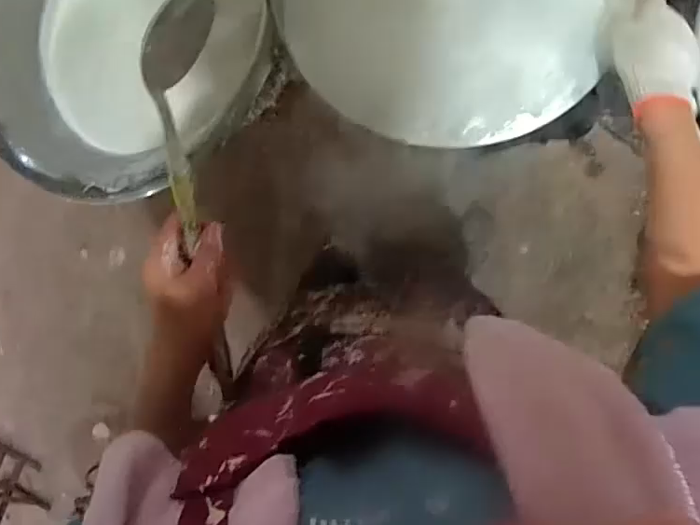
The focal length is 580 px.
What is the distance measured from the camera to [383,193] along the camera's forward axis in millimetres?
1326

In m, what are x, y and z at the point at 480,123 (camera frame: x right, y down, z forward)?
(0.130, -0.140, 0.555)

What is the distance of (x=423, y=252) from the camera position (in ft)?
4.280

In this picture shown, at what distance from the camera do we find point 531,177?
127.7 cm

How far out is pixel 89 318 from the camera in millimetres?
1710

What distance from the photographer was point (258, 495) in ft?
0.828

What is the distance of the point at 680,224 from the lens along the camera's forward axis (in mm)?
394

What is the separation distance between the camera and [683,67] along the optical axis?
43.9cm

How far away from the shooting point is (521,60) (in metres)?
0.528

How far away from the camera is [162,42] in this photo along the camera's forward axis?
42.5 centimetres

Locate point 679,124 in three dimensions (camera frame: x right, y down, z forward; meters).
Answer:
(0.272, -0.112, 0.410)
